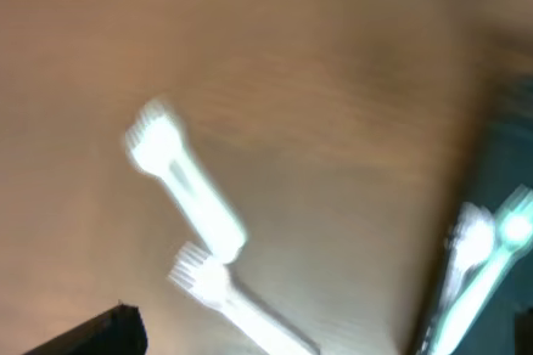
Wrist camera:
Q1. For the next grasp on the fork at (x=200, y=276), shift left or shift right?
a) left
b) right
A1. a

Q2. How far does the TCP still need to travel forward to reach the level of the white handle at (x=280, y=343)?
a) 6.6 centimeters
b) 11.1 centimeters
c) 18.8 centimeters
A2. c

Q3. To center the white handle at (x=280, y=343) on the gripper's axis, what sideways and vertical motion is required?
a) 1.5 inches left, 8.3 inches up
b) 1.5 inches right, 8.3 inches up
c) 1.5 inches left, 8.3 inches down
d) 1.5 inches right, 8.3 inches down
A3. c

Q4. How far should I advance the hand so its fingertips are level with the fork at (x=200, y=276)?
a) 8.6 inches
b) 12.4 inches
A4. a

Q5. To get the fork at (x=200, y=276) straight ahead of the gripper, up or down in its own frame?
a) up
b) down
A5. b

